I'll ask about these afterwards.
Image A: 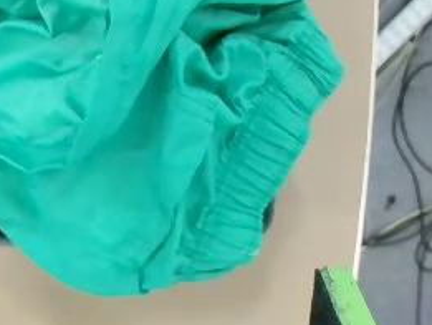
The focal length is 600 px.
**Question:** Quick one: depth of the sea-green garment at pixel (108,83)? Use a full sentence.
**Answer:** From the viewpoint of this photo, the sea-green garment at pixel (108,83) is 26.0 cm away.

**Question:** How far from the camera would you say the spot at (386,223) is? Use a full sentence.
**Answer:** The camera's distance to the spot at (386,223) comes out to 158.2 cm.

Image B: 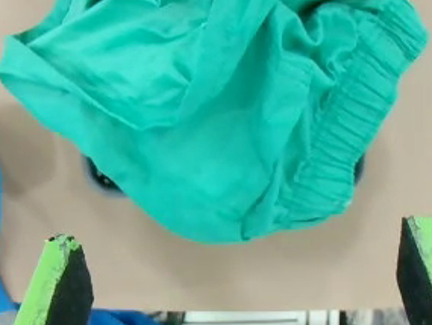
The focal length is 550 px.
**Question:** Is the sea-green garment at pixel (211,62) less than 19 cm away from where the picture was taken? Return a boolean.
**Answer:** False

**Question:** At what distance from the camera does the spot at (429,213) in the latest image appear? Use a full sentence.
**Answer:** Looking through the camera, the spot at (429,213) in the latest image is about 55.8 cm away.

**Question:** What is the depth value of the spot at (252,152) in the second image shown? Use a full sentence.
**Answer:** The depth at the spot at (252,152) in the second image shown is 33.4 cm.

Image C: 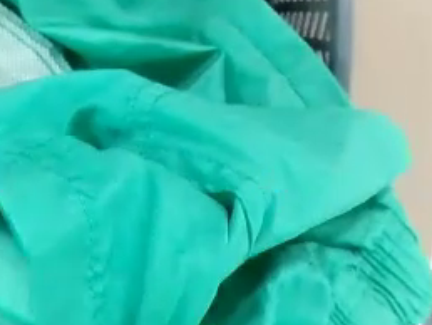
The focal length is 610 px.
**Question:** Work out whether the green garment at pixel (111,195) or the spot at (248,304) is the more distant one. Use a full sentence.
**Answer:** Of the two, the green garment at pixel (111,195) and the spot at (248,304), the farther is the spot at (248,304).

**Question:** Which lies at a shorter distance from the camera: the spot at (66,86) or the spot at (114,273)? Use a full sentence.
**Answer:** Between the spot at (66,86) and the spot at (114,273), the one closer to the camera is the spot at (114,273).

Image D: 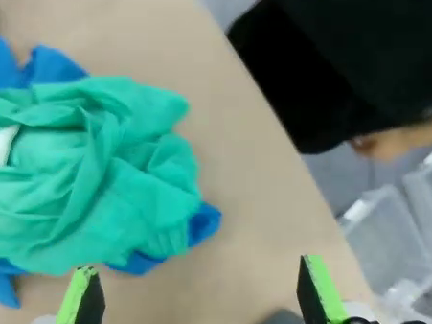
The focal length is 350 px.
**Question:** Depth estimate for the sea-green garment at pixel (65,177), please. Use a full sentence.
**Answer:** The camera is separated from the sea-green garment at pixel (65,177) by 25.3 cm.

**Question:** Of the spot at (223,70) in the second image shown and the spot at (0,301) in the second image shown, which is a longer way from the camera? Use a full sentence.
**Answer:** Between the spot at (223,70) in the second image shown and the spot at (0,301) in the second image shown, the greater distance from the camera belongs to the spot at (0,301) in the second image shown.

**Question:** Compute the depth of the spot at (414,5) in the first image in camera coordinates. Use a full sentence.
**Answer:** Looking through the camera, the spot at (414,5) in the first image is about 142.9 cm away.

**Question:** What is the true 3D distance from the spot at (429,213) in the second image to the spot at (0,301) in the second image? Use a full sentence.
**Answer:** Going straight from the spot at (429,213) in the second image to the spot at (0,301) in the second image covers 49.8 cm.

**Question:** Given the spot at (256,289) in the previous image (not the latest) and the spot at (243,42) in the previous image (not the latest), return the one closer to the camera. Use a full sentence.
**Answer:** Between the spot at (256,289) in the previous image (not the latest) and the spot at (243,42) in the previous image (not the latest), the one more in the foreground is the spot at (256,289) in the previous image (not the latest).

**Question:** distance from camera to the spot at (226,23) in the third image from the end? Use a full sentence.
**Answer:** The camera's distance to the spot at (226,23) in the third image from the end comes out to 25.7 cm.

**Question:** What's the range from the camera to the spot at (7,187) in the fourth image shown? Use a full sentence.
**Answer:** Along the camera's viewing axis, the spot at (7,187) in the fourth image shown is 24.3 cm out.

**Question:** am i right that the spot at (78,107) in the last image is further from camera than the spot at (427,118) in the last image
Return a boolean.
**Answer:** False

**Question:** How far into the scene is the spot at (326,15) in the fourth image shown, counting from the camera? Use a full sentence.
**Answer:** The depth of the spot at (326,15) in the fourth image shown is 45.8 cm.

